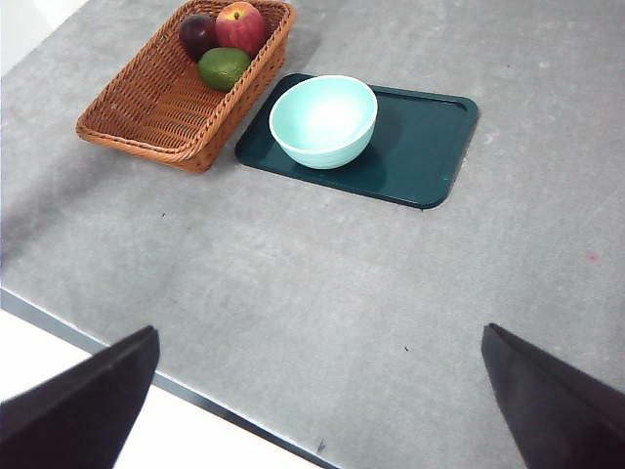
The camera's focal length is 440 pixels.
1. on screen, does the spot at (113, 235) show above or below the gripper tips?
Above.
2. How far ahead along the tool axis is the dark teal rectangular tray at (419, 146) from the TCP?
0.401 metres.
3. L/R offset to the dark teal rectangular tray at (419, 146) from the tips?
Right: 0.113 metres.
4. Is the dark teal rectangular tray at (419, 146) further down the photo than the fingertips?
No.
